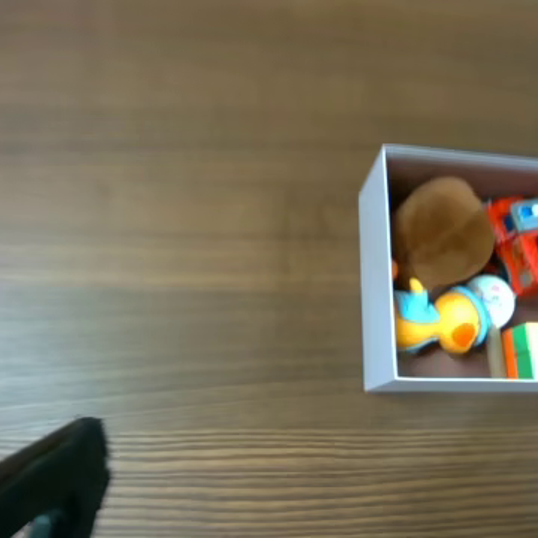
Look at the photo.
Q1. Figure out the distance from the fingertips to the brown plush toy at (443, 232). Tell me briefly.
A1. Looks like 340 mm.

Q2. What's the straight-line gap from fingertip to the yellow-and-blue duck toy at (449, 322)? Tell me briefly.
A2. Looks like 330 mm.

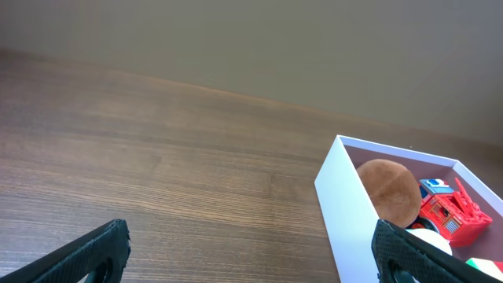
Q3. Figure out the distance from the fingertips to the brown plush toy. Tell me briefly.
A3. Looks like 280 mm.

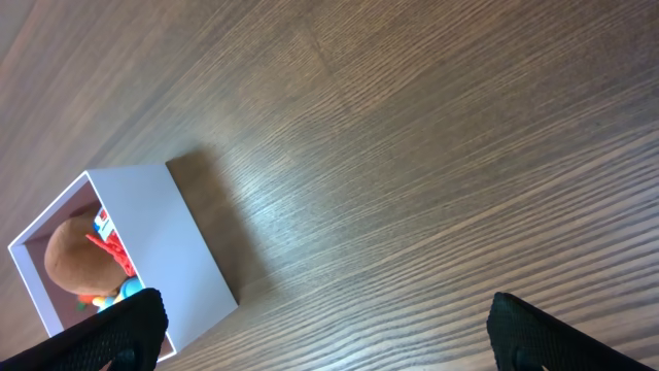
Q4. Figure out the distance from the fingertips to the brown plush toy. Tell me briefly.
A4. Looks like 376 mm.

